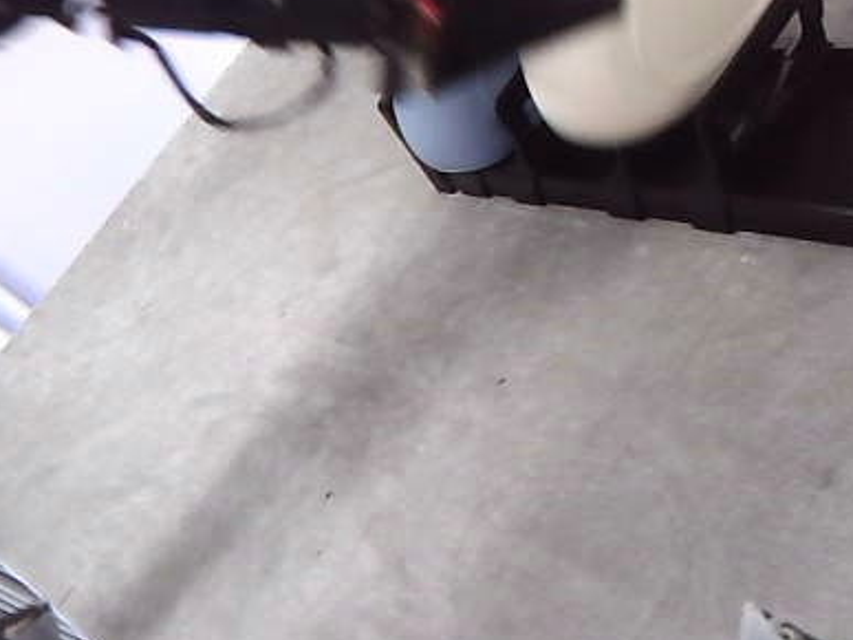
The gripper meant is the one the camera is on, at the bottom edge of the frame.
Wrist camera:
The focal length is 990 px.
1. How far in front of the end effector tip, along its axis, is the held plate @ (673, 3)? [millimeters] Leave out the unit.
318
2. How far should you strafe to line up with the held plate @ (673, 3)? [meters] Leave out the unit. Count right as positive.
0.101
